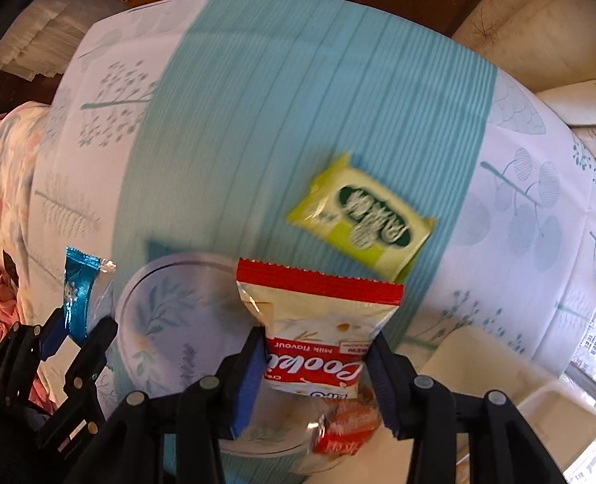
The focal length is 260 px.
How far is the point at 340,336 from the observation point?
101 millimetres

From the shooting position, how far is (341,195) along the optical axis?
5.67 inches

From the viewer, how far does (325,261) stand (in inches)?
6.47

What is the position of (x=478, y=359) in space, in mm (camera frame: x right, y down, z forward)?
(99, 63, 106)

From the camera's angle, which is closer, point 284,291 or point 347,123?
point 284,291

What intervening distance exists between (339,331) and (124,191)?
19.4 centimetres

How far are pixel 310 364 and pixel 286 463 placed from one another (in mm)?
196

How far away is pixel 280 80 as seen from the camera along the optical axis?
15.1 cm

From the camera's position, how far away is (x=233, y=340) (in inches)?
7.07

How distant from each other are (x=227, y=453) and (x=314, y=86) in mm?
347

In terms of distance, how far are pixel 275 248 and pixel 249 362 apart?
0.293ft

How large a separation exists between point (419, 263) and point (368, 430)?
12.5 centimetres

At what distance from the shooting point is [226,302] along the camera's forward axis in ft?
0.577

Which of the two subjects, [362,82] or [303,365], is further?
[362,82]

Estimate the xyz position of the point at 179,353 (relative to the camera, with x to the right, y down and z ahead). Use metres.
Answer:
(-0.102, 0.091, 0.188)

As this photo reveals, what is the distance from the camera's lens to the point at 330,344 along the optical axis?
10.2cm

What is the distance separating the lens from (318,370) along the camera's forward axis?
0.108 metres

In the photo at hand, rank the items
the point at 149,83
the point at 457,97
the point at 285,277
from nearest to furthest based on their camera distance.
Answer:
the point at 285,277 → the point at 457,97 → the point at 149,83

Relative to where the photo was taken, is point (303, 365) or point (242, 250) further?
point (242, 250)

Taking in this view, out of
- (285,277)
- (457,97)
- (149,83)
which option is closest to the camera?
(285,277)

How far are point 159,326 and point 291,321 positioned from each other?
0.147 m

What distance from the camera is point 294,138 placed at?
0.156m

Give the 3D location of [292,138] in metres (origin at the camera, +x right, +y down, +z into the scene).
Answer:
(-0.004, -0.066, 0.156)
